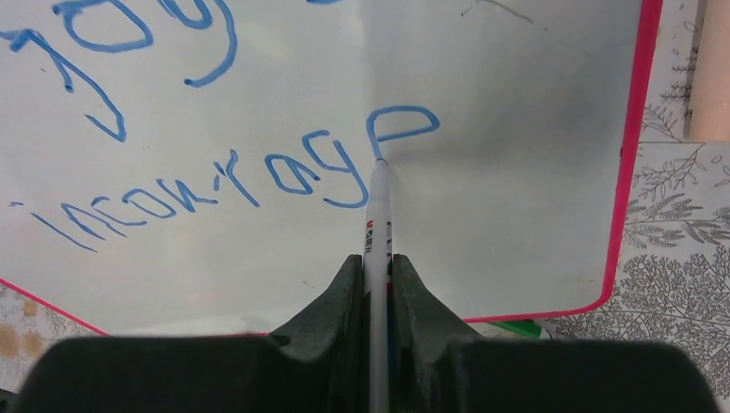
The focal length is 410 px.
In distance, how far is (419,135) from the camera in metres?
0.163

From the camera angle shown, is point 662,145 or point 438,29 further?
point 662,145

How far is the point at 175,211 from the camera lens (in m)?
0.224

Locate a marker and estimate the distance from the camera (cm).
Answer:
[378, 227], 13.4 cm

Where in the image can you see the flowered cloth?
[712,265]

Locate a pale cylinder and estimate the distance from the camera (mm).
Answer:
[725,58], 235 mm

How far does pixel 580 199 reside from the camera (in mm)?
177

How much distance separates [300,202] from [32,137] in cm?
13.0

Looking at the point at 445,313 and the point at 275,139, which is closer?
the point at 445,313

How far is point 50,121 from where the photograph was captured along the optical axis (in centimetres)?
18.8

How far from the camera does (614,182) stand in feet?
0.548

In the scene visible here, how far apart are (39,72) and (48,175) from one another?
72 mm

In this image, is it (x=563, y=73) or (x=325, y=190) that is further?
(x=325, y=190)

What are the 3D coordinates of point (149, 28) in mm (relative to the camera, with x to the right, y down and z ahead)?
(-76, -63, 146)

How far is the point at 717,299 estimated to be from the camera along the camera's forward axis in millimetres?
259

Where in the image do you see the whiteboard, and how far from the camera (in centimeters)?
[504,246], 20.7 centimeters

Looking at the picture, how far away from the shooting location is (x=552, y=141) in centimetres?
15.6

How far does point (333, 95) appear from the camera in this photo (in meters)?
0.155

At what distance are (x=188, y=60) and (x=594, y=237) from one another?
0.636ft

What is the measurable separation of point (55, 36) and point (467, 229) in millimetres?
187

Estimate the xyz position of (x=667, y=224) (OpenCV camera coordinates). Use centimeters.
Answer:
(20.7, 1.2, 26.8)
